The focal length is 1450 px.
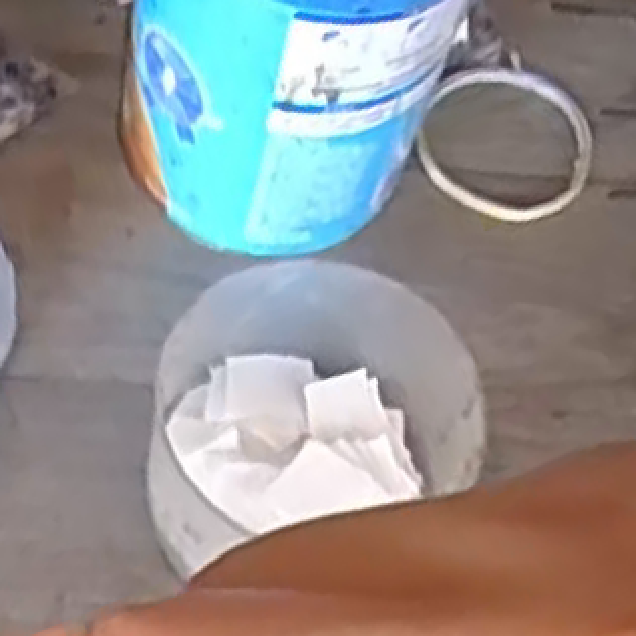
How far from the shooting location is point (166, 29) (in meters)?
0.527

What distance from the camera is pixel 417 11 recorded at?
19.24 inches

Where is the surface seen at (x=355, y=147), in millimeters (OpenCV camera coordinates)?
(14, -65, 560)

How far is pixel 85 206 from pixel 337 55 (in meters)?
0.158

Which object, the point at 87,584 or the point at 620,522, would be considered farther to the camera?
the point at 87,584

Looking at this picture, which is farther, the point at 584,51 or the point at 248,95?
the point at 584,51

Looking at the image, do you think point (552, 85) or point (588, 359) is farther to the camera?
point (552, 85)

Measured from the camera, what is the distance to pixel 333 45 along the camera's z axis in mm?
500

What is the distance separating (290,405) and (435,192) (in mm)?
136

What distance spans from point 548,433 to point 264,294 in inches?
5.48

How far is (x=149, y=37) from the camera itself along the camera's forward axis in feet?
1.776

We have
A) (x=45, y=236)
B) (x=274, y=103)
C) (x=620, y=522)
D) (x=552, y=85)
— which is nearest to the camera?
(x=620, y=522)

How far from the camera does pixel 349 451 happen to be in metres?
0.547

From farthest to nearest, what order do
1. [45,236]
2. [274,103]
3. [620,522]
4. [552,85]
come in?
[552,85]
[45,236]
[274,103]
[620,522]

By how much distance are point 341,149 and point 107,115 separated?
0.422 ft

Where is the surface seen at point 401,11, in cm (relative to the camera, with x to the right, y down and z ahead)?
(2.8, -10.2, 48.3)

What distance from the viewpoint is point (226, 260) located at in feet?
1.990

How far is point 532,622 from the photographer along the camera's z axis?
99 mm

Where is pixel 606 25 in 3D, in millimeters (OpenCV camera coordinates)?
(137, -140, 703)

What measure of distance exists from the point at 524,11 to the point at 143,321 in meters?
0.252

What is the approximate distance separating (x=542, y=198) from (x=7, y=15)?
25.9 cm

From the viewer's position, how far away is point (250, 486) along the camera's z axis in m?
0.534

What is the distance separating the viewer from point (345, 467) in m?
0.538
